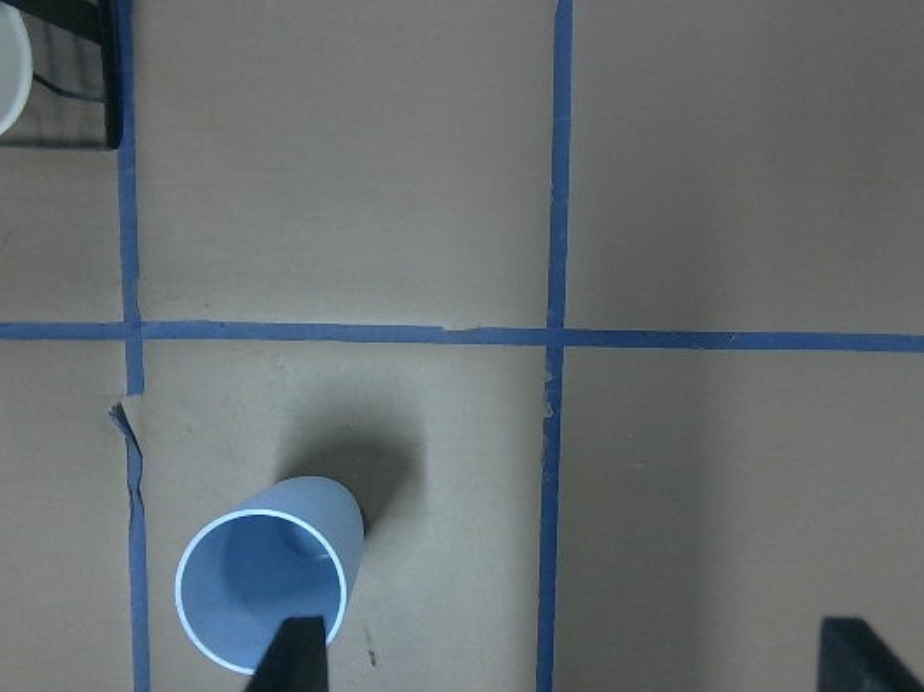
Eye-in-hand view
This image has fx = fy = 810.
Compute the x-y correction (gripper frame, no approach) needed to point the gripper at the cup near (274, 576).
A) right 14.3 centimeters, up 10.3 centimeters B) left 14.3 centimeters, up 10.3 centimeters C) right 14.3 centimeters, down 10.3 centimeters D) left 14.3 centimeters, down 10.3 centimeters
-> D) left 14.3 centimeters, down 10.3 centimeters
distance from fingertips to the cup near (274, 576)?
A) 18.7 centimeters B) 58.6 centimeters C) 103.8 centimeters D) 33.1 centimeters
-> D) 33.1 centimeters
